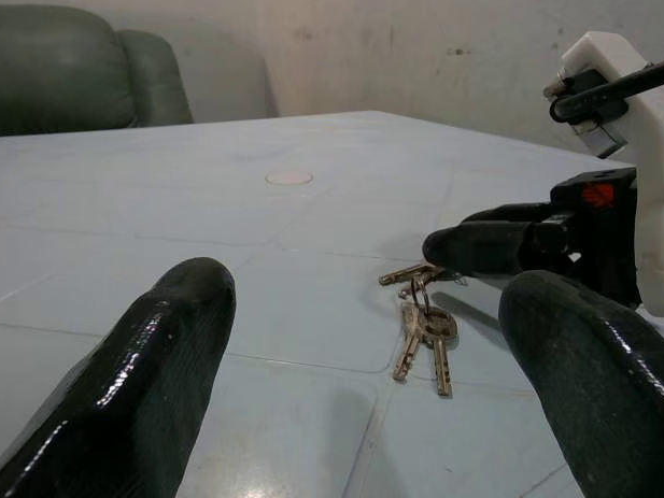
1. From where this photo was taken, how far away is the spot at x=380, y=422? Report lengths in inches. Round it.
Roughly 6 in.
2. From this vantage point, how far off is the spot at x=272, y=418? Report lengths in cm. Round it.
Approximately 16 cm.
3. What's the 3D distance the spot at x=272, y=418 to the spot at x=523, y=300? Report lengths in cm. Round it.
approx 11 cm
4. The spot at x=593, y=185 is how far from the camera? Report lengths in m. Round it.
The spot at x=593, y=185 sits about 0.17 m away.
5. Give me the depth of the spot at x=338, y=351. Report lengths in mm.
I'd say 199 mm.
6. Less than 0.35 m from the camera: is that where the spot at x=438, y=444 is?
yes
